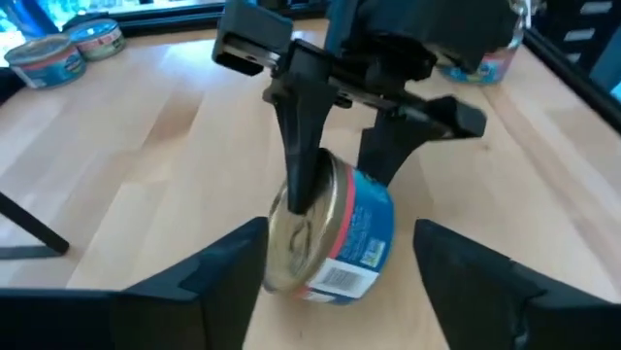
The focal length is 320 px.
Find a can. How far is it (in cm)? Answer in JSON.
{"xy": [331, 243], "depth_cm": 14.8}
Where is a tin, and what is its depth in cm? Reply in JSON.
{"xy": [95, 35], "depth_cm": 47.1}
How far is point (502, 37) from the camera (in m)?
0.15
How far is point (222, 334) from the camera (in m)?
0.07
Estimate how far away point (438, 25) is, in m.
0.14
